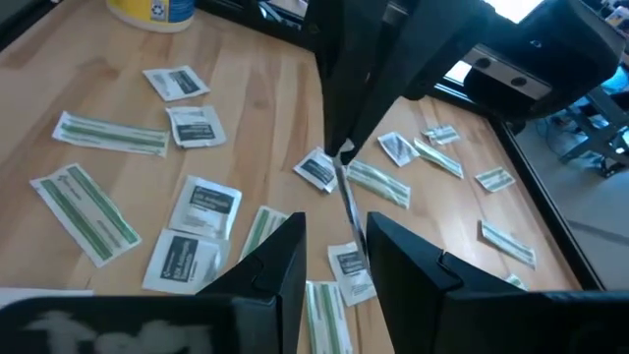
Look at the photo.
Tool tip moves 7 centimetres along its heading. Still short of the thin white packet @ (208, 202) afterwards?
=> yes
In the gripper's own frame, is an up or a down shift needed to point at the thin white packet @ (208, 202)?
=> down
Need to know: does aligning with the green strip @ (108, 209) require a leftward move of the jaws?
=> yes
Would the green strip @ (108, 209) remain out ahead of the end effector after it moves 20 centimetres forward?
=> no
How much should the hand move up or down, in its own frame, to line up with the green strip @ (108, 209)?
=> down: 6.0 centimetres
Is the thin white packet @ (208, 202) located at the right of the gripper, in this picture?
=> no
